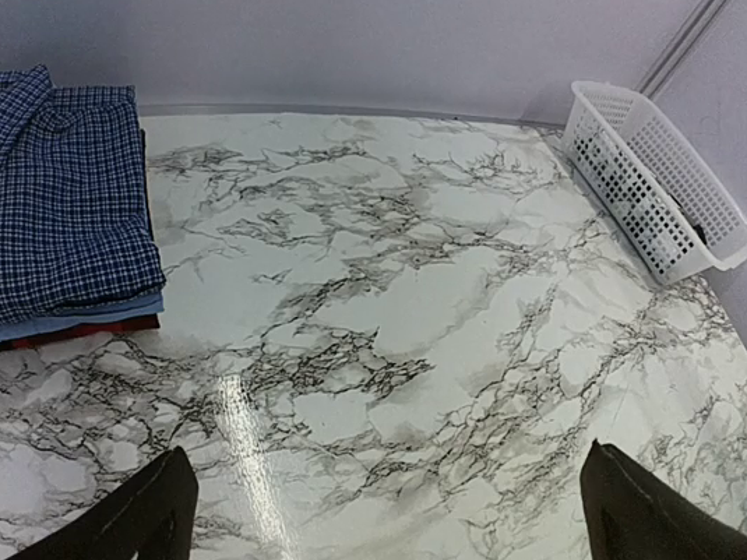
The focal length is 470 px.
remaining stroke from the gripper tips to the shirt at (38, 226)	0.168 m
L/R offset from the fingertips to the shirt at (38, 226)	left 0.227 m
